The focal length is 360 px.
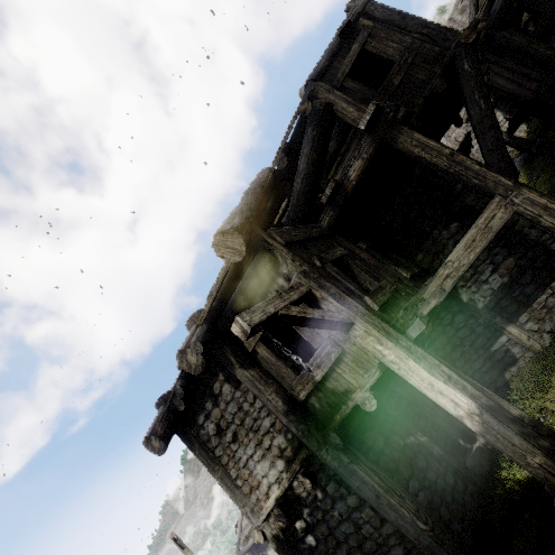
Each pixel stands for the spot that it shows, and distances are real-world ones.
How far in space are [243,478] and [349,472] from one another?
261cm

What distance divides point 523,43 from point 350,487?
1459 centimetres

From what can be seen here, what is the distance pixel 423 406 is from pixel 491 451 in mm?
1703

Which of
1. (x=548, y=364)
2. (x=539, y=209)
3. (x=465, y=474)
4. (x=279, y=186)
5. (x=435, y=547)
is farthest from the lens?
(x=279, y=186)

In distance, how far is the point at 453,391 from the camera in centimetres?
367

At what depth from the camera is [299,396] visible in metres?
6.18

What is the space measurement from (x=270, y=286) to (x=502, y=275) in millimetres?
5838

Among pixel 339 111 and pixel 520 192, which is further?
pixel 339 111

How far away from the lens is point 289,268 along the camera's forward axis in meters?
5.90

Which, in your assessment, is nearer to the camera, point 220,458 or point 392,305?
point 392,305

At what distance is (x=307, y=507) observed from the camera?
638 cm

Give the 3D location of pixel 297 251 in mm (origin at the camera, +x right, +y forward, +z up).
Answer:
(364, 6390, 445)

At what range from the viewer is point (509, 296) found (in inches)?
328

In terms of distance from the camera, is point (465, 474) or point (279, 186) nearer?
point (465, 474)

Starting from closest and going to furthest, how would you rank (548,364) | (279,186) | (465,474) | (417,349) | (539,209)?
(417,349) < (539,209) < (465,474) < (548,364) < (279,186)

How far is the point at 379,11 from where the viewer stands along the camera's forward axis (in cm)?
891

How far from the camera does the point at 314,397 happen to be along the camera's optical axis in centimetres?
612

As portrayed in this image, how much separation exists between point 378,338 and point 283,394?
292 cm

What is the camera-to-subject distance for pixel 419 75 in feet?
28.8

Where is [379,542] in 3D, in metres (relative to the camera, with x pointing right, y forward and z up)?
(1.71, 5.64, -4.43)

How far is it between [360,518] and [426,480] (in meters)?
1.36

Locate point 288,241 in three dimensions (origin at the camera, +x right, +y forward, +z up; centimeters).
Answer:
(20, 638, 62)

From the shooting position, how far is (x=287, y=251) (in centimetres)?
606
